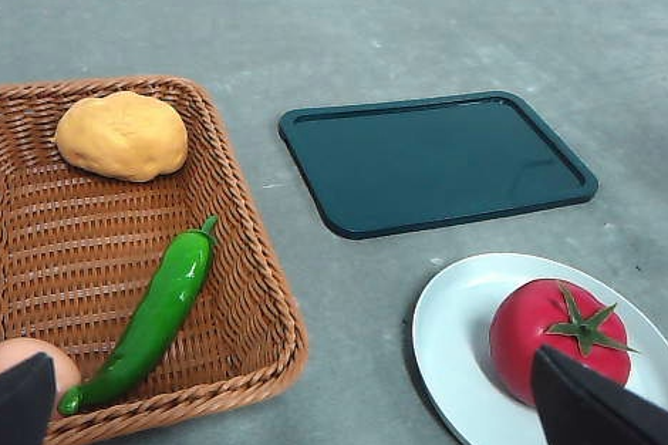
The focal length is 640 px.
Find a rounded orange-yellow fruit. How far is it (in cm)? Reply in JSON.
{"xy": [124, 135], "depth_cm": 46.0}
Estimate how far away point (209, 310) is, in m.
0.429
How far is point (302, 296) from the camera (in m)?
0.462
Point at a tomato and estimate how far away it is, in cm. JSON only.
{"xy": [560, 336], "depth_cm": 38.7}
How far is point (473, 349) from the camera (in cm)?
44.5
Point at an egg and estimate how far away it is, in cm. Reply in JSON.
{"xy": [10, 351], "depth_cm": 34.7}
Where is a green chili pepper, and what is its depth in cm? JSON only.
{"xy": [155, 313], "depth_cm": 38.7}
